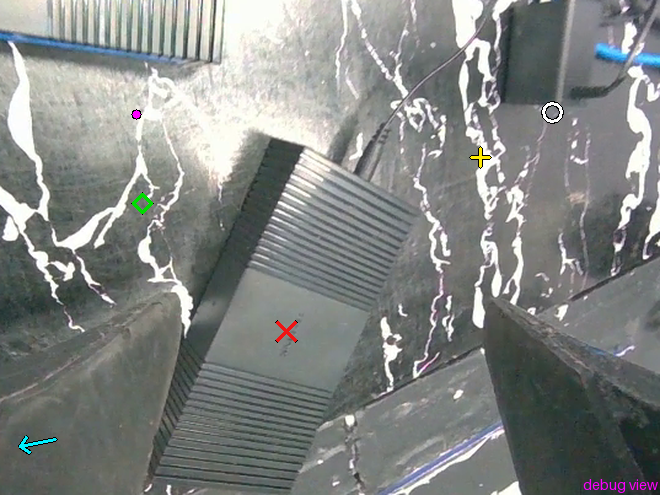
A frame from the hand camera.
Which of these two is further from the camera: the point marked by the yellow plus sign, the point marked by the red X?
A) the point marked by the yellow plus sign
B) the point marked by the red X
A) the point marked by the yellow plus sign
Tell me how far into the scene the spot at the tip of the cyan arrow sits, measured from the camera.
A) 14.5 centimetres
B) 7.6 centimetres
B) 7.6 centimetres
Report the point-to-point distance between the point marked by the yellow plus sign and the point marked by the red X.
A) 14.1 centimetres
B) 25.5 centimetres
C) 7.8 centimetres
A) 14.1 centimetres
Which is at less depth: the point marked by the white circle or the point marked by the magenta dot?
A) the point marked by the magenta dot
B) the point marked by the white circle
A) the point marked by the magenta dot
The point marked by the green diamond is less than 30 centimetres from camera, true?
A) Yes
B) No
A) Yes
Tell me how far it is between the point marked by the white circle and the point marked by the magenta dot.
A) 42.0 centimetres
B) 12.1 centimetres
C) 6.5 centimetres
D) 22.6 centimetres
D) 22.6 centimetres
